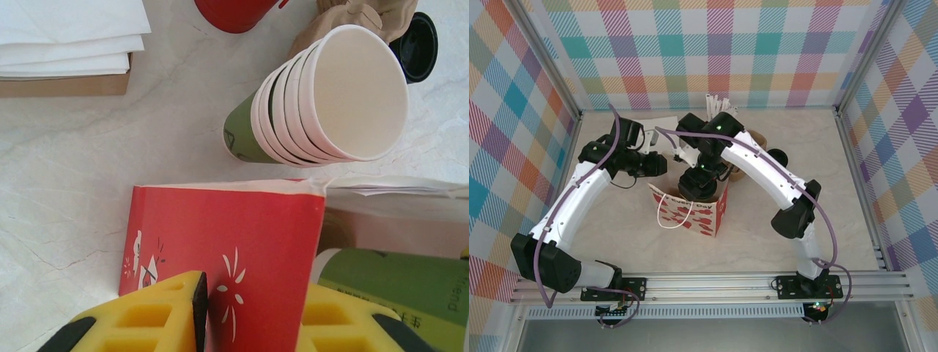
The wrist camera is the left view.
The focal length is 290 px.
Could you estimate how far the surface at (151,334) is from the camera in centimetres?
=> 5.7
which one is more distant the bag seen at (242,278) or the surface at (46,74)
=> surface at (46,74)
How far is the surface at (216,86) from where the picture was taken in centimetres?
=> 32.9
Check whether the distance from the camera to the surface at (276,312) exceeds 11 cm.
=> No.
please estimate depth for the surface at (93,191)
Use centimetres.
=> 27.5
